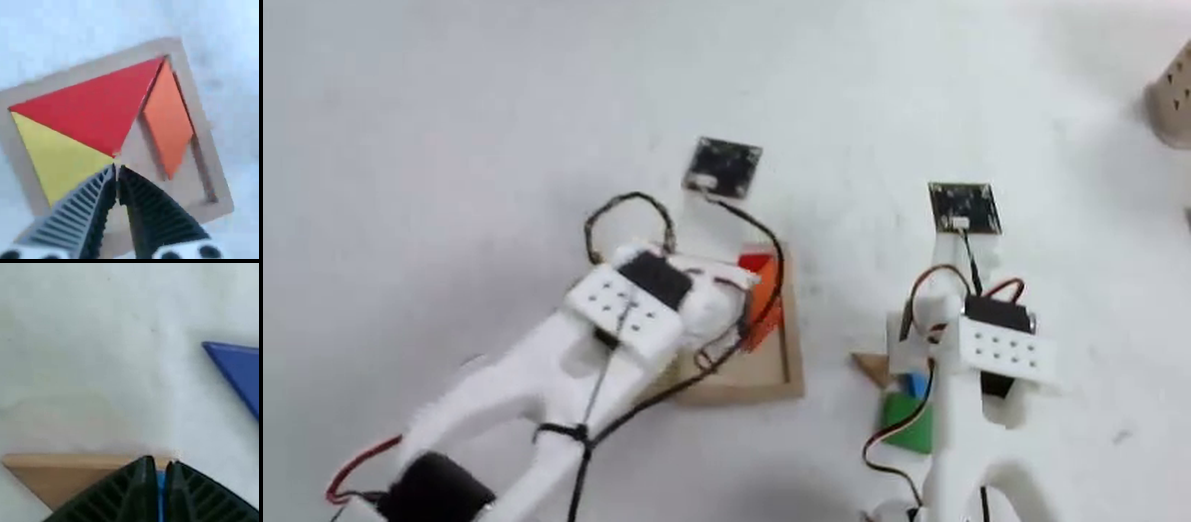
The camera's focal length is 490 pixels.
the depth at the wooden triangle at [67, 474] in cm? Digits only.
14.0

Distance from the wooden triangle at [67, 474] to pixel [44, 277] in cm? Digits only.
5.3

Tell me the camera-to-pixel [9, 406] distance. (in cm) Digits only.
14.0

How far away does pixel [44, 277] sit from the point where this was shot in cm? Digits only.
13.2

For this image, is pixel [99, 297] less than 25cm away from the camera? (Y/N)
Y

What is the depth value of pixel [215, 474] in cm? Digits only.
13.8

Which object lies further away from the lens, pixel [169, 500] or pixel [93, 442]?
pixel [93, 442]

